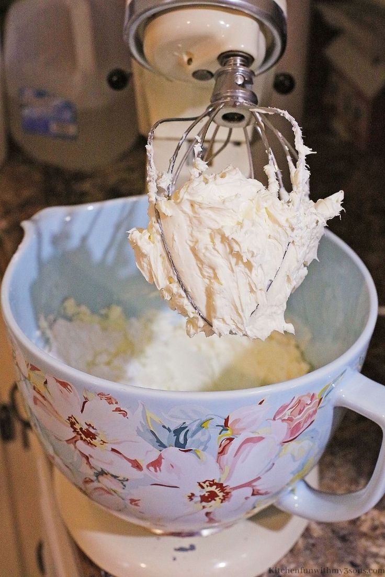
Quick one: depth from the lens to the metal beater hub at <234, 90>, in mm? I'd say 502 millimeters.
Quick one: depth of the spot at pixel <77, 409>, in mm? I'd say 465 millimeters.
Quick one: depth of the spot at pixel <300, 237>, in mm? I'd say 489 millimeters.
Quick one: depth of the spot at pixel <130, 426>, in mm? I'd say 457 millimeters.
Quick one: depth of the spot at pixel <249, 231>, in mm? I'd say 470 millimeters.
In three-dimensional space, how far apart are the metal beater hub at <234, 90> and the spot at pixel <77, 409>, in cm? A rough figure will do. approx 21 centimeters
